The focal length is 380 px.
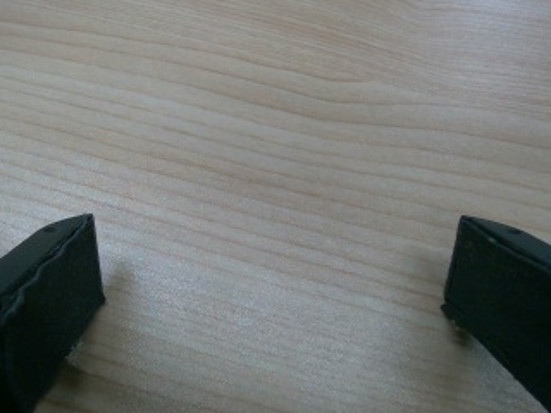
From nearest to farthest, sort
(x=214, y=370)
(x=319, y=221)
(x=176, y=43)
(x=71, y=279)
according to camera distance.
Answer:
(x=71, y=279) < (x=214, y=370) < (x=319, y=221) < (x=176, y=43)

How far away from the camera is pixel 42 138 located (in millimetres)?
113

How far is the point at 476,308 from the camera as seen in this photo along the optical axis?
0.08 metres

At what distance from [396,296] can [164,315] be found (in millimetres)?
59

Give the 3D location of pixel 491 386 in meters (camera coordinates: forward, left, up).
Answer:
(0.091, -0.050, -0.042)

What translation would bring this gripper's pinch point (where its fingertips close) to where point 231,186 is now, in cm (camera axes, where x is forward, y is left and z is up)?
(-0.2, 1.1, 1.2)

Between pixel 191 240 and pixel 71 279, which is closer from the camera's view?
pixel 71 279

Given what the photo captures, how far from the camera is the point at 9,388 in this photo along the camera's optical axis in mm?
50

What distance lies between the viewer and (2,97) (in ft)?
0.39

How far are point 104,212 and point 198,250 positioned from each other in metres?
0.03

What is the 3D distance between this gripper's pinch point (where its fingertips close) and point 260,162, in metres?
0.02

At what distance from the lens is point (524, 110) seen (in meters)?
0.13

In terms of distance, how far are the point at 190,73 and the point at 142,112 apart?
2.3cm

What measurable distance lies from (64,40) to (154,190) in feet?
0.25

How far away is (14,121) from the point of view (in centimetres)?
11.5

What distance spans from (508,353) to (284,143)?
77 mm

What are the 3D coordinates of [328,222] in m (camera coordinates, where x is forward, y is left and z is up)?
(0.107, -0.014, -0.005)

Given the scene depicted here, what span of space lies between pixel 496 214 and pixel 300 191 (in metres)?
0.06

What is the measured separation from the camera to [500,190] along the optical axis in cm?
11.7

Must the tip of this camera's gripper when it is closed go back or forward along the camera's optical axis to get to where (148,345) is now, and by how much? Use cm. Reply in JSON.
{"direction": "back", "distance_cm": 2.5}

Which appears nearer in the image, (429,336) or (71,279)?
(71,279)

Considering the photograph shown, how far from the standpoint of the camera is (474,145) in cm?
12.4

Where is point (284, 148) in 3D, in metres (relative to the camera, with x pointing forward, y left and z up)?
(0.118, -0.003, 0.018)

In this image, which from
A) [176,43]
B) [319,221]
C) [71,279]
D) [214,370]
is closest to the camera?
[71,279]

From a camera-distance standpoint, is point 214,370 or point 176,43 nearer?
point 214,370

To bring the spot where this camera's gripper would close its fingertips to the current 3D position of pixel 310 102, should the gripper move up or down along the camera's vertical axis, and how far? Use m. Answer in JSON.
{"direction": "up", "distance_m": 0.042}

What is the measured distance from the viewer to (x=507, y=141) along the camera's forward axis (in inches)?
4.95
